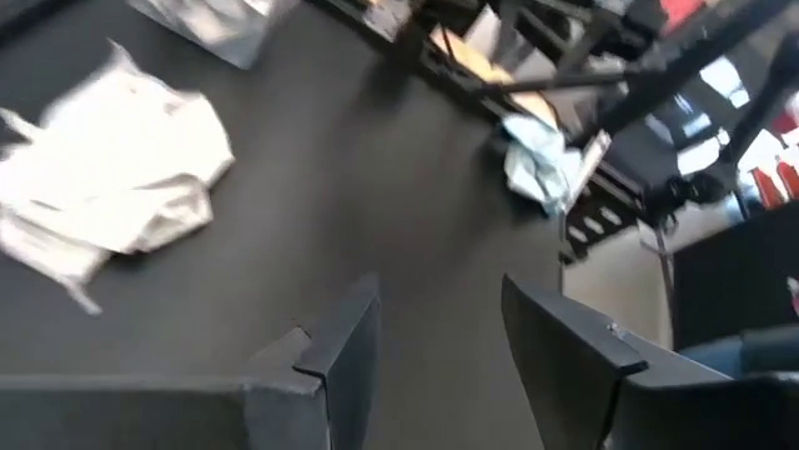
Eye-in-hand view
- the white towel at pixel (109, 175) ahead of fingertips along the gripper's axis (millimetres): 234
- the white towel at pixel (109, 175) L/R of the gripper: left
